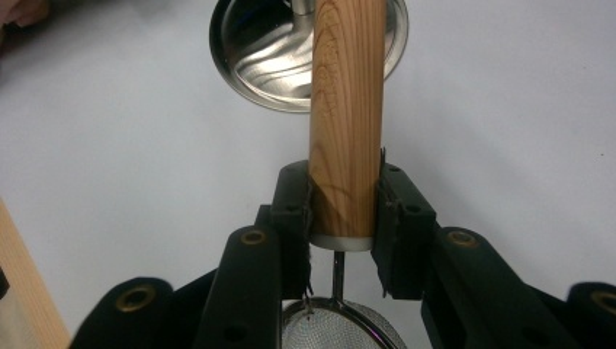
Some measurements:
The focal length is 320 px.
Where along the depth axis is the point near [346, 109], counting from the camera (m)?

0.091

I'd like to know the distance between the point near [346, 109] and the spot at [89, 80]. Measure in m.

0.238

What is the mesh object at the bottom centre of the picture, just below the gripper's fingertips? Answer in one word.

Strainer

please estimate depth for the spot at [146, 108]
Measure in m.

0.229

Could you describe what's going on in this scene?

A black two-fingered gripper is holding a wooden-looking cylindrical handle above a pale surface. A fine metal mesh piece shows at the bottom, and a shiny round metal object lies at the top. A strip of light wood is visible along the left edge.

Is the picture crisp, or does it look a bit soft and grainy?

A bit soft and grainy

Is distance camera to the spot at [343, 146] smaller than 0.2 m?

Yep

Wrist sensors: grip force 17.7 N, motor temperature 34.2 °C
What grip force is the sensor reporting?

17.7 N

